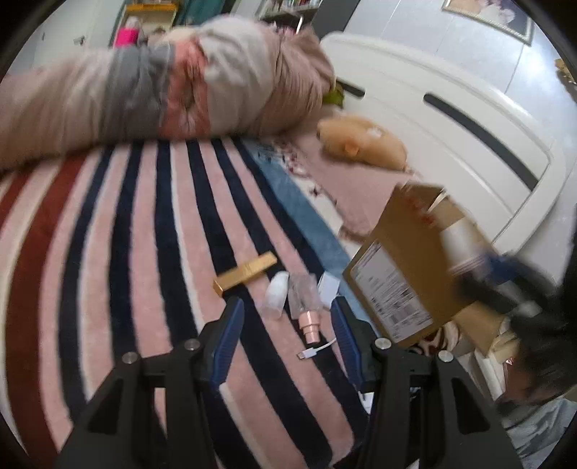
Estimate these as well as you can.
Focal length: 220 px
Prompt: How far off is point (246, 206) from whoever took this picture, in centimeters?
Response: Approx. 37 centimeters.

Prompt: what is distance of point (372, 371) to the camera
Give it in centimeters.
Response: Approx. 6 centimeters.

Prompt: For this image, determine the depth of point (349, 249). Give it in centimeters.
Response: Approx. 38 centimeters.

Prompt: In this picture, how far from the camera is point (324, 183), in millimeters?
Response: Approx. 496 millimeters.

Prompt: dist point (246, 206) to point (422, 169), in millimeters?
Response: Approx. 658 millimeters.

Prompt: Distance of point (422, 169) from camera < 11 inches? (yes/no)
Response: No.

